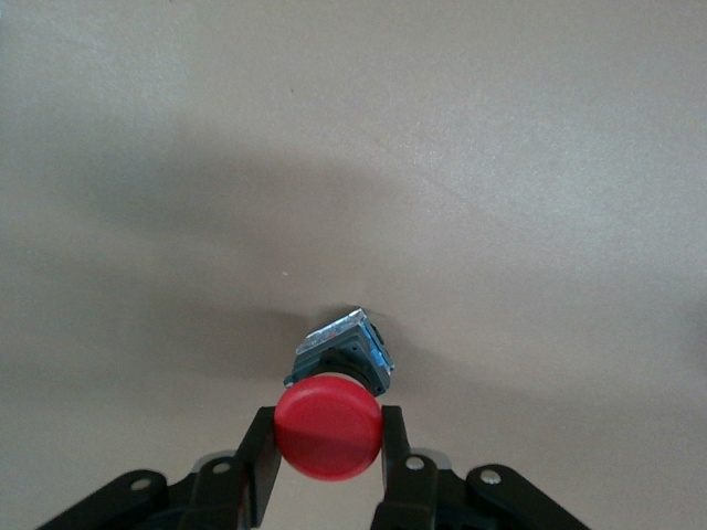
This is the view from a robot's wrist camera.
[request] Is there a red button in this image? Return a boolean.
[reply] True
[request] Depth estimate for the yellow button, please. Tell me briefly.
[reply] The camera can't see the yellow button from here.
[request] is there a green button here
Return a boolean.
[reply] False
